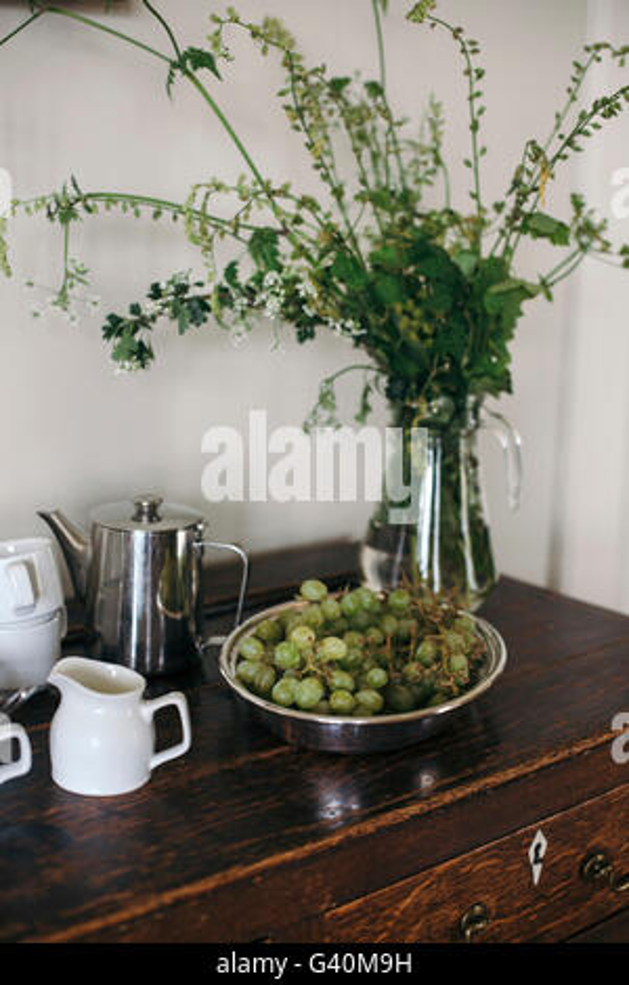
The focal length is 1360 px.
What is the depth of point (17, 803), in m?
1.06
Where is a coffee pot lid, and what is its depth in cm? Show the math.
Position in the image: (147, 516)
Endpoints: (93, 514), (202, 516)
Apparent span = √((202 - 93)² + (516 - 514)²) = 109 px
True span ≈ 10.0 cm
Distance from the camera = focal length · true span / apparent span = 1360 · 10.0 / 109 = 124.8 cm
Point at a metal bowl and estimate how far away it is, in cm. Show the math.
Position in the image: (349, 726)
Endpoints: (237, 696), (487, 690)
Apparent span = √((487 - 237)² + (696 - 690)²) = 250 px
True span ≈ 20.5 cm
Distance from the camera = focal length · true span / apparent span = 1360 · 20.5 / 250 = 111.5 cm
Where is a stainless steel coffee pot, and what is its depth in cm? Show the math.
Position in the image: (143, 581)
Endpoints: (110, 506), (181, 669)
Apparent span = √((181 - 110)² + (669 - 506)²) = 178 px
True span ≈ 16.3 cm
Distance from the camera = focal length · true span / apparent span = 1360 · 16.3 / 178 = 124.5 cm
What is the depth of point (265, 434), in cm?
158.8
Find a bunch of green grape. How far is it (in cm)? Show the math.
Position in the image: (361, 652)
Endpoints: (237, 657), (485, 648)
Apparent span = √((485 - 237)² + (657 - 648)²) = 248 px
True span ≈ 21.3 cm
Distance from the camera = focal length · true span / apparent span = 1360 · 21.3 / 248 = 116.8 cm
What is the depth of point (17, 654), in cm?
118.4
